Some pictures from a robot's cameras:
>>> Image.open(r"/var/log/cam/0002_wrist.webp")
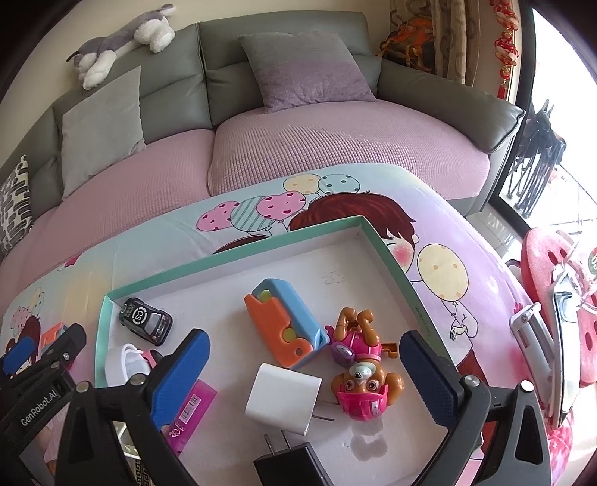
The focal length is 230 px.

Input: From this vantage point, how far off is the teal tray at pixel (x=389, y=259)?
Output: Roughly 191 mm from the viewpoint.
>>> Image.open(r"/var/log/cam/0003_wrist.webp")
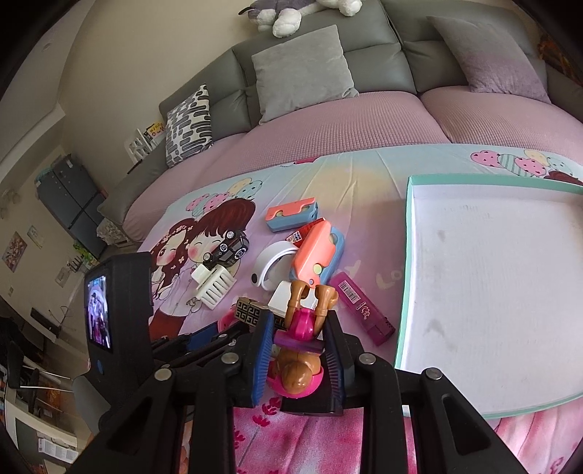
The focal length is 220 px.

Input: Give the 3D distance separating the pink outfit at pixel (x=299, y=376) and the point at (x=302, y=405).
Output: 39 mm
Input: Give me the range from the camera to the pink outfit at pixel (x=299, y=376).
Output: The pink outfit at pixel (x=299, y=376) sits about 106 mm away.
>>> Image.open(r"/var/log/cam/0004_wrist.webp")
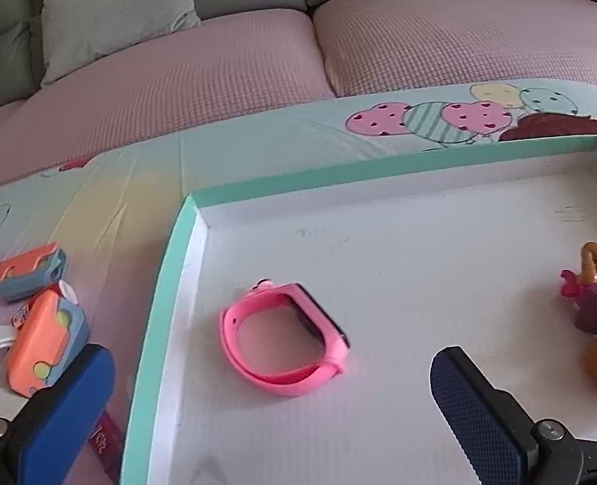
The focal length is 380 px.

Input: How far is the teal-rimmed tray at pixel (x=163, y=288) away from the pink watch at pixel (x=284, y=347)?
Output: Estimated: 70 mm.
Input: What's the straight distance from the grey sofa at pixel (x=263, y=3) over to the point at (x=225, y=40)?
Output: Estimated: 292 mm.
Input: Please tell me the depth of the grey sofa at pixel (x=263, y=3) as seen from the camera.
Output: Somewhere near 764 mm.
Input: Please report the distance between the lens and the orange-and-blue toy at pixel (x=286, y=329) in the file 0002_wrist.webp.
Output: Close to 157 mm.
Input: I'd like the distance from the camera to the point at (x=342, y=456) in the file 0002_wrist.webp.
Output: About 119 mm.
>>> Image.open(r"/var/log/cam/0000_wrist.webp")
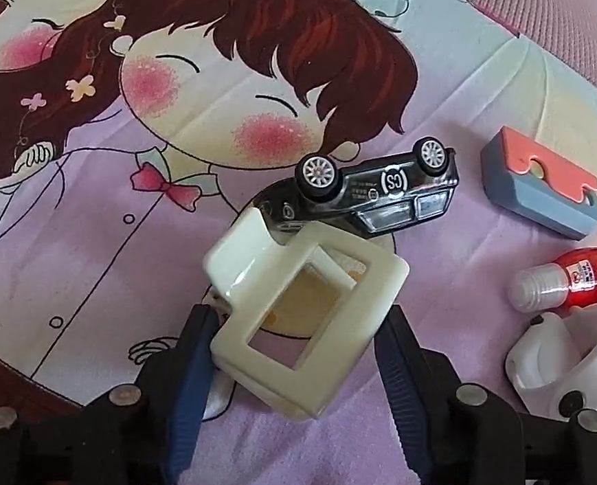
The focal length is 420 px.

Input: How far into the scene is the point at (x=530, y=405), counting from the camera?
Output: Its depth is about 126 mm.
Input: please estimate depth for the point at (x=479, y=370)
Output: Looks like 144 mm.
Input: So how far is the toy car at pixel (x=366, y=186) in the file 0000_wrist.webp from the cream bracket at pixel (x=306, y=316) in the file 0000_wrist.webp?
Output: Close to 46 mm.
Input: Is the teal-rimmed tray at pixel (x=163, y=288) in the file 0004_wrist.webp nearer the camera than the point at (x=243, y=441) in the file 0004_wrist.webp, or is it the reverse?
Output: It looks like the point at (x=243, y=441) in the file 0004_wrist.webp is nearer.
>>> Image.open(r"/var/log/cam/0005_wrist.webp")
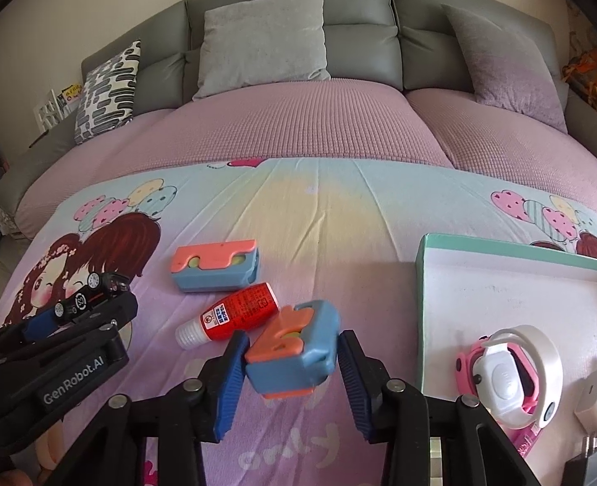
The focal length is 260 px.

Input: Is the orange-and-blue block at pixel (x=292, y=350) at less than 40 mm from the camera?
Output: No.
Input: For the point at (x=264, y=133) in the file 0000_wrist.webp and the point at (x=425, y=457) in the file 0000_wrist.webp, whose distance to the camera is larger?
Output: The point at (x=264, y=133) in the file 0000_wrist.webp sits farther back.
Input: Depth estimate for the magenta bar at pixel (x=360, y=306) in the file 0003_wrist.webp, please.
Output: I'd estimate 183 mm.
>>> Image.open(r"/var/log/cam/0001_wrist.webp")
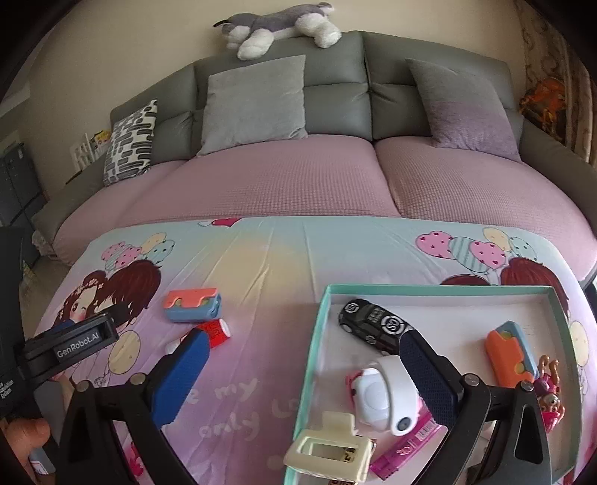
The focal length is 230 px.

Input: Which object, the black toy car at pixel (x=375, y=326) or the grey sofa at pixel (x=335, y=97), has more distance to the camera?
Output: The grey sofa sits farther back.
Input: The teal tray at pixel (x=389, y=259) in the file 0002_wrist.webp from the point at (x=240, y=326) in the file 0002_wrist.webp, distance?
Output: That's roughly 141 mm.
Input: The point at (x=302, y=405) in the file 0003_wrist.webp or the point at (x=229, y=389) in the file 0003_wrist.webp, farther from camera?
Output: The point at (x=302, y=405) in the file 0003_wrist.webp is the farther one.
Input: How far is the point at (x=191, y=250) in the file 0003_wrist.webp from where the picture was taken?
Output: Estimated at 364 mm.
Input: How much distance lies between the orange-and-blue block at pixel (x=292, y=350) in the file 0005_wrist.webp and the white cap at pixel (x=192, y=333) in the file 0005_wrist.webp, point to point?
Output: I get 98 mm.
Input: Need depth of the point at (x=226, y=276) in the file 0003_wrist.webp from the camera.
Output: Looks like 265 mm.
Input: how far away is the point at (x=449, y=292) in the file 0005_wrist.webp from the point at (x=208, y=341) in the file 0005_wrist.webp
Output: 173 mm
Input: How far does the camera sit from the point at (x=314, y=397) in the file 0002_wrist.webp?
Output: 126 mm from the camera.
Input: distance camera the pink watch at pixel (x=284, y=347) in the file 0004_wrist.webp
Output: The camera is 184 mm from the pink watch at pixel (x=284, y=347) in the file 0004_wrist.webp.
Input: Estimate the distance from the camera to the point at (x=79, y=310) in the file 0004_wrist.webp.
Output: Depth: 211 mm.
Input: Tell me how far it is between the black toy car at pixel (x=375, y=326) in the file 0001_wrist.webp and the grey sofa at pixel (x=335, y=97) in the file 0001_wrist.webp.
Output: About 850 mm.
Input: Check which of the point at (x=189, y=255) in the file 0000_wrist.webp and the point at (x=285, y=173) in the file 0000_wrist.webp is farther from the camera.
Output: The point at (x=285, y=173) in the file 0000_wrist.webp.
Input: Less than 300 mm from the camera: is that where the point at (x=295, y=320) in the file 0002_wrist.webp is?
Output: Yes.
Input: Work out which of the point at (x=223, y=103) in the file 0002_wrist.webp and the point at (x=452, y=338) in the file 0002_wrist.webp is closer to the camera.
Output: Closer: the point at (x=452, y=338) in the file 0002_wrist.webp
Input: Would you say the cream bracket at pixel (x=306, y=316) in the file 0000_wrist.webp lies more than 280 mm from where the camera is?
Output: No.
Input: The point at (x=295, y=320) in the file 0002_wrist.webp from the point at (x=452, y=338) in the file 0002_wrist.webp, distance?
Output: Best guess: 135 mm.
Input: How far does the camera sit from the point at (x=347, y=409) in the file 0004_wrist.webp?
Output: 158 mm.
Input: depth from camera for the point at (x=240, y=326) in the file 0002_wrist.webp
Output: It's about 187 mm away.
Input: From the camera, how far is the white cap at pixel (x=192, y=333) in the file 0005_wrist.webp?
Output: It's roughly 156 mm from the lens.
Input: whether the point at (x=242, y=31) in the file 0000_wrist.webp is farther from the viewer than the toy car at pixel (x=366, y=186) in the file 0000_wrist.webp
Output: Yes.
